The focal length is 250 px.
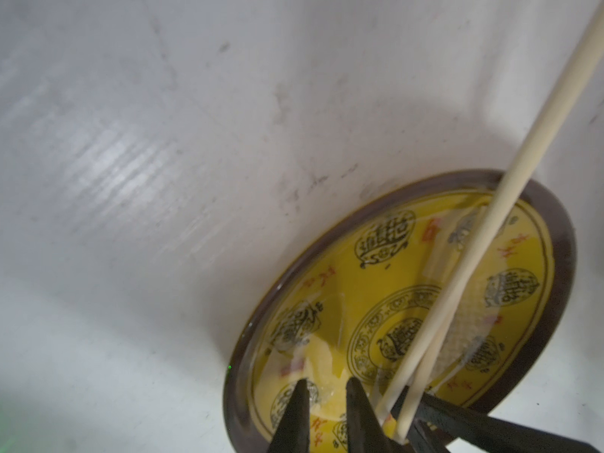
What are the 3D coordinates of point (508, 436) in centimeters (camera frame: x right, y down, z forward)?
(8.6, 8.2, 9.5)

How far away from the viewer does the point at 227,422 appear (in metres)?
0.10

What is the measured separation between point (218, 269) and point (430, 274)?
85mm

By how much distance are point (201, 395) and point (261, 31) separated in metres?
0.12

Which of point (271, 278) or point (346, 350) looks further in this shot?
point (346, 350)

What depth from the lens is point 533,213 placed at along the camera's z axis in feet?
0.31

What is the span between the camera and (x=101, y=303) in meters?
0.08

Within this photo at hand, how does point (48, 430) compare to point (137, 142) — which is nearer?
point (137, 142)

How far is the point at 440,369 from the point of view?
13.2 centimetres

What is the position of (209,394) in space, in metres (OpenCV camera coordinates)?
(-0.037, 0.064, 0.101)

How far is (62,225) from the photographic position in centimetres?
6.9

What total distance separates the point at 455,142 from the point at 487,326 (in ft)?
0.31

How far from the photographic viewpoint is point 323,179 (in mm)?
81

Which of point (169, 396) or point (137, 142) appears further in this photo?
point (169, 396)

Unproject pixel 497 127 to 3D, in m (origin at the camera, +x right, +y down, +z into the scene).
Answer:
(0.069, -0.033, 0.089)

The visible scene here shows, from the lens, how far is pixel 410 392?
0.12 metres

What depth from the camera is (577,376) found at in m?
0.20

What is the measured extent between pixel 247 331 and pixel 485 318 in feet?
0.39

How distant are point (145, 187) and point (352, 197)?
2.38 inches

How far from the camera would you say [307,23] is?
0.07 meters

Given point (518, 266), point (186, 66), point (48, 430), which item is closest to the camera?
point (186, 66)

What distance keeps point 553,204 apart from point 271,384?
13.6 centimetres

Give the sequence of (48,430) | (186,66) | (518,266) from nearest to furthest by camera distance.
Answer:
1. (186,66)
2. (48,430)
3. (518,266)
